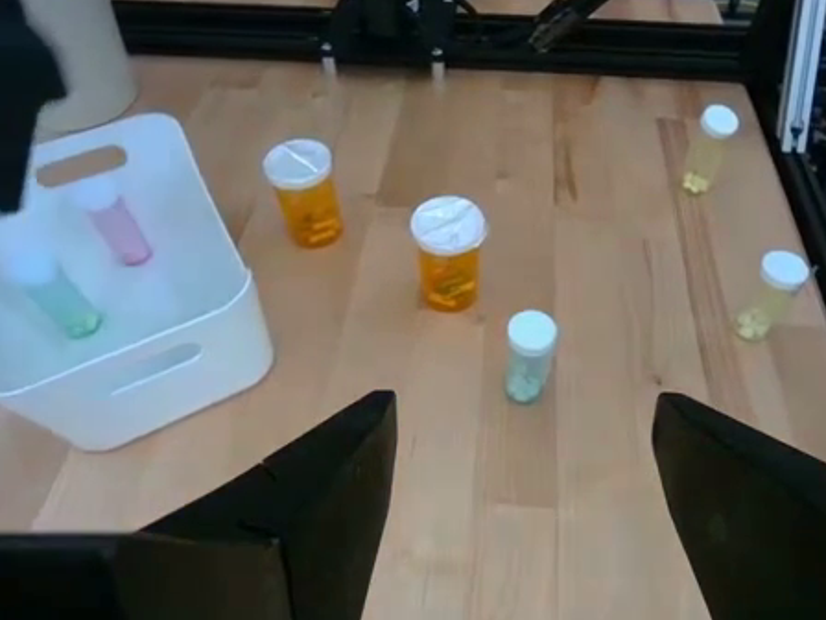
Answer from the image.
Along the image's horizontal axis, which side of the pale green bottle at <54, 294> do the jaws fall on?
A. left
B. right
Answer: B
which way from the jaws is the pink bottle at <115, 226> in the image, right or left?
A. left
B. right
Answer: A
